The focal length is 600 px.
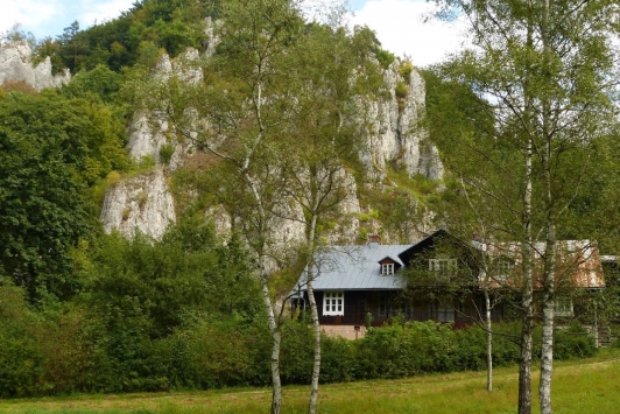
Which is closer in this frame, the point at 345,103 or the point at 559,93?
the point at 559,93

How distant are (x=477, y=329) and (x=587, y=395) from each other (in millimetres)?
9952

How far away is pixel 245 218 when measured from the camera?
17.5m

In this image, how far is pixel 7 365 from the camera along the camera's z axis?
21177mm

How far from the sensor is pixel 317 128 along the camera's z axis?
1821 cm

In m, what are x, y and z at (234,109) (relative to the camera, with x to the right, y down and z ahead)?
(-2.17, -2.84, 17.39)

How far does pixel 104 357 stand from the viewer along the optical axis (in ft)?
74.7

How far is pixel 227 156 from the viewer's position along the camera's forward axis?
17105 mm

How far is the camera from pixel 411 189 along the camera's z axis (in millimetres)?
64358

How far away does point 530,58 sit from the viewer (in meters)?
11.9

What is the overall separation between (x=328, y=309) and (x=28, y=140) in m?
21.0

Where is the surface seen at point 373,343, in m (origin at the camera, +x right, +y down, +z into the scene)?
(2.76, 5.92, 25.98)

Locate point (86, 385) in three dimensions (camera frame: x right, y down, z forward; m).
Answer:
(-8.27, 6.61, 22.45)

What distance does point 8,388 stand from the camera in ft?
69.9

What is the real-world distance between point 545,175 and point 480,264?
3925mm

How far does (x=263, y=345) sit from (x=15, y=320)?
9.75 m

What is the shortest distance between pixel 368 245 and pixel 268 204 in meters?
23.5

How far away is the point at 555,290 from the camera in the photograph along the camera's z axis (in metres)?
12.0

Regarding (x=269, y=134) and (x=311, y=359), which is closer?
(x=269, y=134)

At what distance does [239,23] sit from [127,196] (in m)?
30.8

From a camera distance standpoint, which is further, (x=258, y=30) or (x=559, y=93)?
(x=258, y=30)

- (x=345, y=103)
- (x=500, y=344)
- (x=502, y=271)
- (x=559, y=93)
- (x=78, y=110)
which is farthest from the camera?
(x=78, y=110)

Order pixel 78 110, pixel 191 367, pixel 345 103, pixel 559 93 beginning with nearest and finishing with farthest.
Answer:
pixel 559 93 < pixel 345 103 < pixel 191 367 < pixel 78 110
